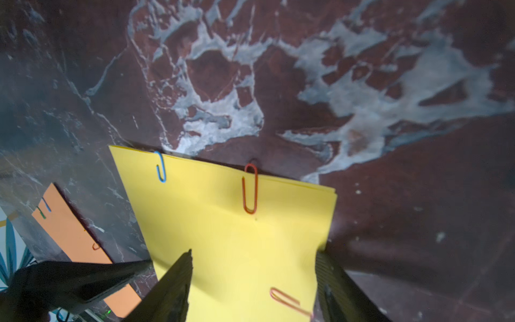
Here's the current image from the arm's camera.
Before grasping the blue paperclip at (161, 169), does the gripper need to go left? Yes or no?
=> Yes
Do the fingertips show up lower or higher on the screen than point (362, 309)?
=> Higher
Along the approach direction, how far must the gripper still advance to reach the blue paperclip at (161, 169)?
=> 4 centimetres
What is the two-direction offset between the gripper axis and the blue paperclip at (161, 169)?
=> Left by 6 centimetres, up by 3 centimetres
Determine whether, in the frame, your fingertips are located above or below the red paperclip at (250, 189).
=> Below
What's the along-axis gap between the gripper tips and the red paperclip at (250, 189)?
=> 2 centimetres
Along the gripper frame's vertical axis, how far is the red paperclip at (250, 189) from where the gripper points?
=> Up by 3 centimetres
